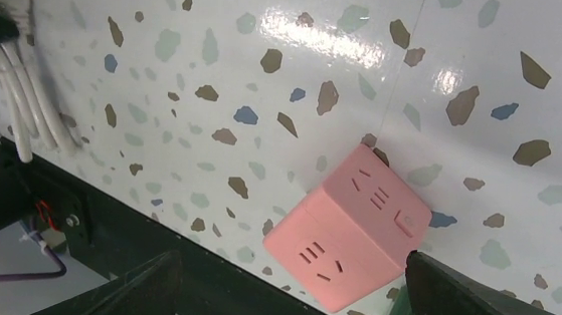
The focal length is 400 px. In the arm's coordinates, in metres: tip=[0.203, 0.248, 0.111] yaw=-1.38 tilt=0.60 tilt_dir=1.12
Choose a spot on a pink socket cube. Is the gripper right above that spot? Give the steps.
Pink socket cube: pixel (345, 242)
Spot straight below the gripper: (345, 202)
Offset right in the image ~ 0.004 m
Offset up in the image ~ -0.018 m
Image right, in the arm's axes = (cos(yaw), sin(yaw)) = (cos(-1.38), sin(-1.38)) = (0.190, -0.982)
Image up, in the arm's axes = (-sin(yaw), cos(yaw)) = (0.982, 0.190)
Move = offset right * image right + offset up * image up = 0.004 * (0.190, -0.982) + (-0.018) * (0.982, 0.190) = (-0.017, -0.007) m
Target = tip + move = (0.203, 0.248) + (-0.017, -0.007) = (0.186, 0.241) m
Length of the move = sqrt((-0.017)**2 + (-0.007)**2) = 0.018 m
Lined up (within 0.02 m)? 0.018 < 0.02, so yes
